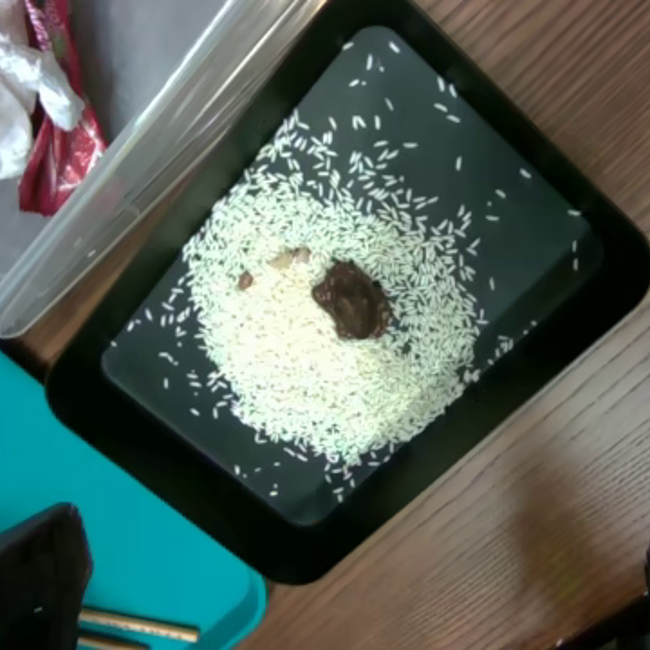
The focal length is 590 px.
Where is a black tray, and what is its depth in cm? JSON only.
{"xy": [291, 531], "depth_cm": 36.6}
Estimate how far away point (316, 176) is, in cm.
29.6
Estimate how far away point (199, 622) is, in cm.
40.6
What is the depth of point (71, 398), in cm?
32.4
